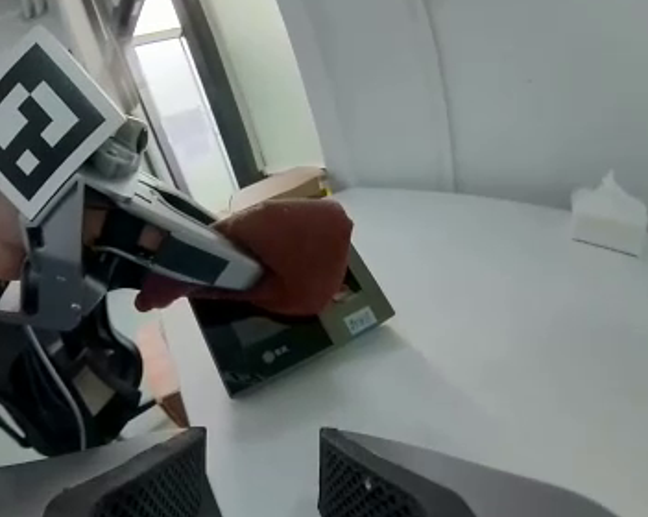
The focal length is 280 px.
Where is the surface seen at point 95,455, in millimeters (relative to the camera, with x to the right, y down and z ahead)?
(-68, 60, 54)

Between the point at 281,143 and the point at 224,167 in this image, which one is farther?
the point at 224,167

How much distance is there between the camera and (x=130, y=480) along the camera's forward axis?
0.048 metres

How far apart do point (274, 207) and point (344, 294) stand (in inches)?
4.13

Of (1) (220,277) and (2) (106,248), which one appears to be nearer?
(2) (106,248)

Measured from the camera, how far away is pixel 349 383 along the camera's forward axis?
209 mm

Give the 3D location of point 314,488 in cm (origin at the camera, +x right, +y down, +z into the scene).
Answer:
(0.1, 13.5, 13.5)

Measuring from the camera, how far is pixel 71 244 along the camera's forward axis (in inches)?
3.78

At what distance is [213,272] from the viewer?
15.7cm

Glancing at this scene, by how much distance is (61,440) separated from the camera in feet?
1.489

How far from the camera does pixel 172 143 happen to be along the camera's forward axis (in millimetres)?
2629

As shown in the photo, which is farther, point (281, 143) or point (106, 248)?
point (281, 143)

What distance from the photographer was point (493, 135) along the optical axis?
20.54 inches

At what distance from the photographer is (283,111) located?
1.361 metres

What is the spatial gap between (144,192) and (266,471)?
7.44 inches

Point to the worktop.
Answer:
[543,346]

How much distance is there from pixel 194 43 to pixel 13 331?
5.690ft
